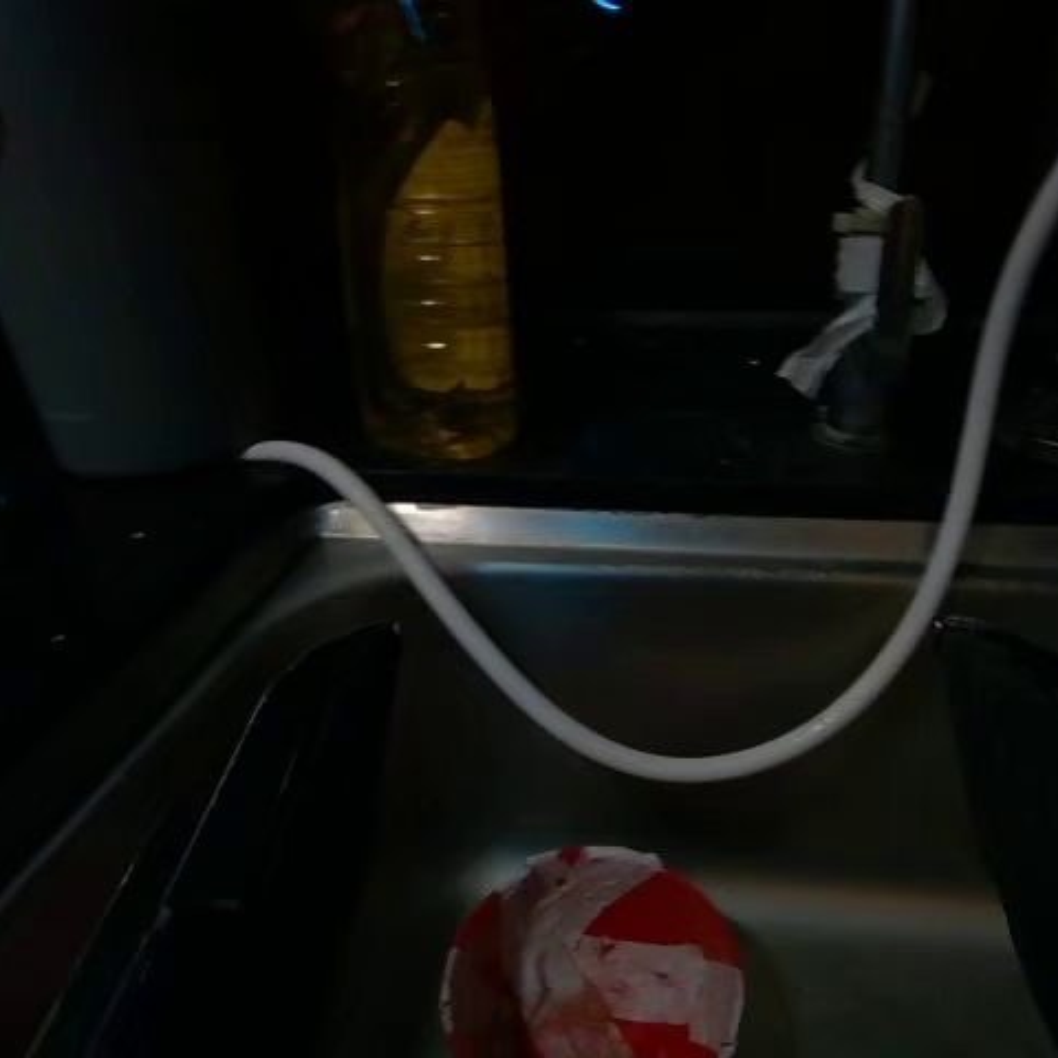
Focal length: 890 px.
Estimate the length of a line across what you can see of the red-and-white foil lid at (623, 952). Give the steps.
Real size ≈ 12.1 cm
Edges: (448, 952), (739, 952)
Apparent size = 739 − 448 = 291 px
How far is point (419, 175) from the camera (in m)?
0.390
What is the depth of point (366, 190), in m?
0.399
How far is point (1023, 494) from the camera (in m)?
0.380
